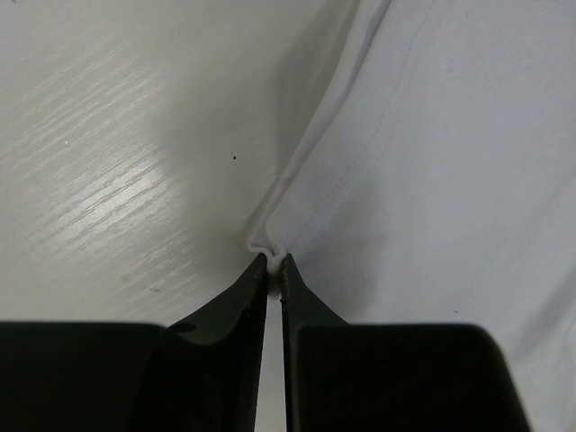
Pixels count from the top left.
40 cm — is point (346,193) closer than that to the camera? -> yes
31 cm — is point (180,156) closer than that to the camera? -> yes
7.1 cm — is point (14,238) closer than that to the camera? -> no
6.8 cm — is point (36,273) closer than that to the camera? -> no
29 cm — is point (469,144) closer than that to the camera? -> yes
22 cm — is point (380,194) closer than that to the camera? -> yes
